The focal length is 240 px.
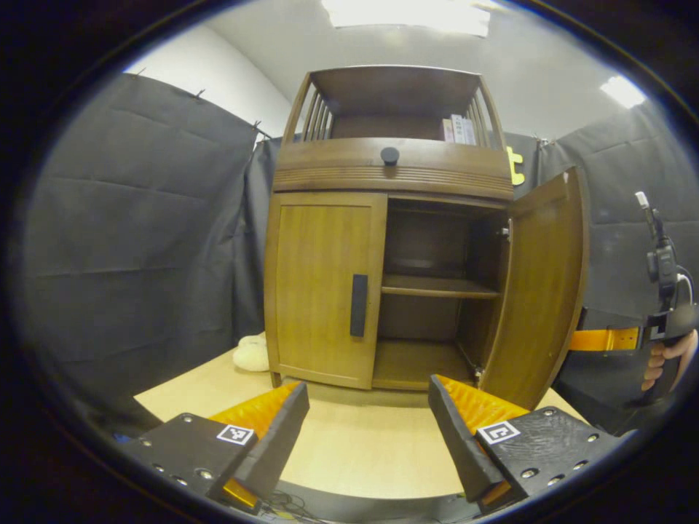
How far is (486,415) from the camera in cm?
6.4

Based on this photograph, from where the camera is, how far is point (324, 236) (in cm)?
24.3

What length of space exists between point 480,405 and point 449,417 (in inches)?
0.62

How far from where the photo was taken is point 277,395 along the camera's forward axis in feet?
0.322

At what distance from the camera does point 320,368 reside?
25.8 cm

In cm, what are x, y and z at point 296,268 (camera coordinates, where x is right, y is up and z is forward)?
(-5.8, -0.8, 25.1)

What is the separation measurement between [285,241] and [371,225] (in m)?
0.096

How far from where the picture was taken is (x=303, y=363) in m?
0.261

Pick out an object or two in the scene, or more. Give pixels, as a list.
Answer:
- counter (362, 450)
- shelf (439, 286)
- handle (359, 305)

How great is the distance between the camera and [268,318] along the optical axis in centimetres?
26.3

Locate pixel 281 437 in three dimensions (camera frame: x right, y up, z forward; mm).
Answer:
(-30, -83, 69)

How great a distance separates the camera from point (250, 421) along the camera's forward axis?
0.229 feet

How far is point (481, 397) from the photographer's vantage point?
0.078 metres
